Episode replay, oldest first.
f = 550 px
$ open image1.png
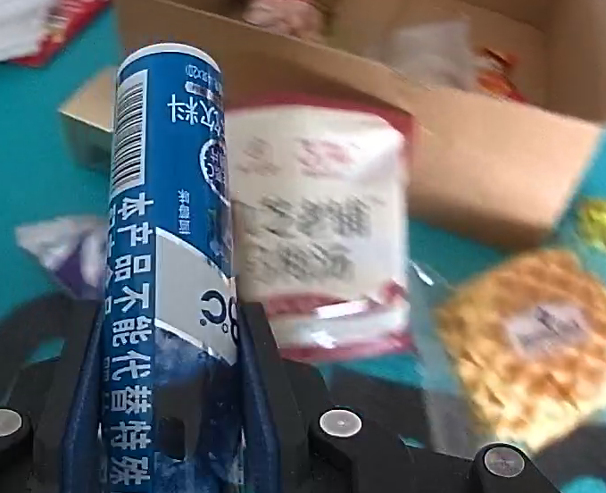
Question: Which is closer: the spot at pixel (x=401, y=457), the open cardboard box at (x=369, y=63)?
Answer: spot at pixel (x=401, y=457)

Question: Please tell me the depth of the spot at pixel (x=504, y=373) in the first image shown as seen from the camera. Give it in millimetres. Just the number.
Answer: 197

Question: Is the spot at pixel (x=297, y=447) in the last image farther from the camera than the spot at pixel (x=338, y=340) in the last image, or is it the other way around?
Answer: spot at pixel (x=338, y=340) in the last image

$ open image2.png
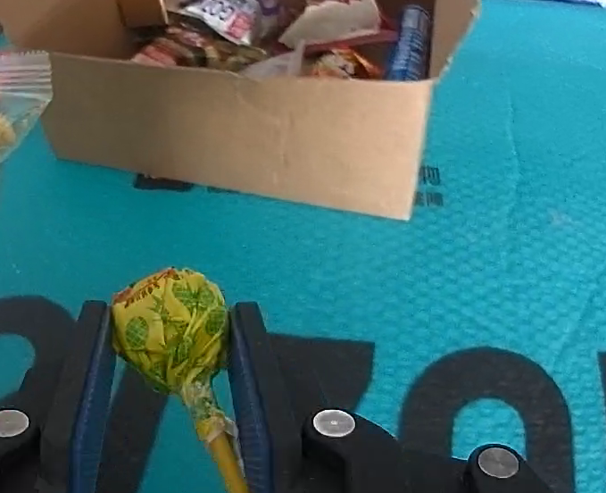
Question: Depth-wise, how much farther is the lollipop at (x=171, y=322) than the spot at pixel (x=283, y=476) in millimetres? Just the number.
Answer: 31

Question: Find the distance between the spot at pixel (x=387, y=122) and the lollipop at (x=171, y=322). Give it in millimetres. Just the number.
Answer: 172

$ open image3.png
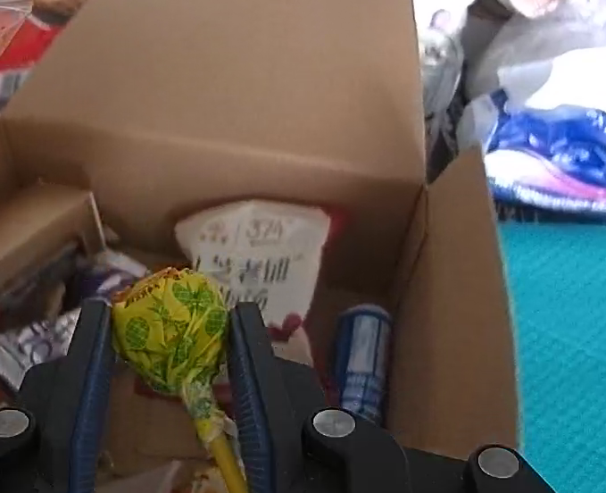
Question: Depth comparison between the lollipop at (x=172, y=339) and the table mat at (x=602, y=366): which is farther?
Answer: table mat

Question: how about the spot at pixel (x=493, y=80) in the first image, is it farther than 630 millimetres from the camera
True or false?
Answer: false

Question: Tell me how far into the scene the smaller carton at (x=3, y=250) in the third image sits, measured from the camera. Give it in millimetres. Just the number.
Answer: 220

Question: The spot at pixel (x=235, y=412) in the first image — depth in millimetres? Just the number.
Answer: 99

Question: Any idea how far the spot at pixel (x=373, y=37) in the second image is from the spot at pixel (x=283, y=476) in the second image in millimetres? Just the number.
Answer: 347

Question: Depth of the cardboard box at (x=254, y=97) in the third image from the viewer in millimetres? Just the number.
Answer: 283

